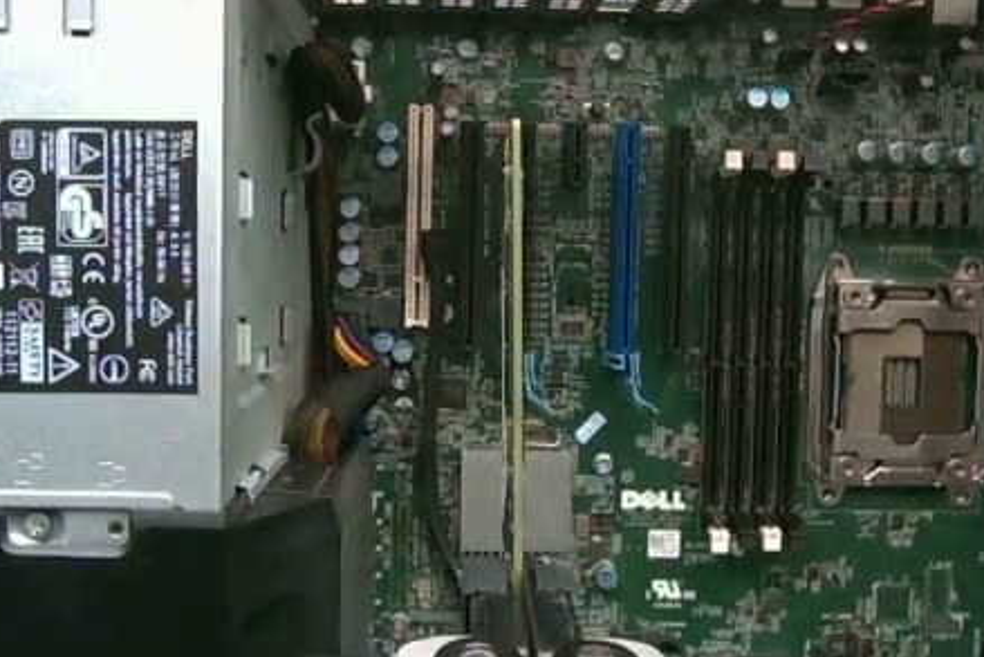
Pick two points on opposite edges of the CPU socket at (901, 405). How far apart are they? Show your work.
True span ≈ 8.3 cm
Edge pixels: (901, 281), (901, 485)
Span in pixels = 485 - 281 = 204 px
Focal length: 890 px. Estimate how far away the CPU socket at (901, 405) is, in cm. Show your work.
Distance = focal length · true span / span in pixels = 890 · 8.3 / 204 = 36.2 cm
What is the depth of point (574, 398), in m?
0.36
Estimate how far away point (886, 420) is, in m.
0.36
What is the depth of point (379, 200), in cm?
34.9
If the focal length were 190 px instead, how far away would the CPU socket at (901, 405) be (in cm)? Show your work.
Distance = focal length · true span / span in pixels = 190 · 8.3 / 204 = 7.7 cm
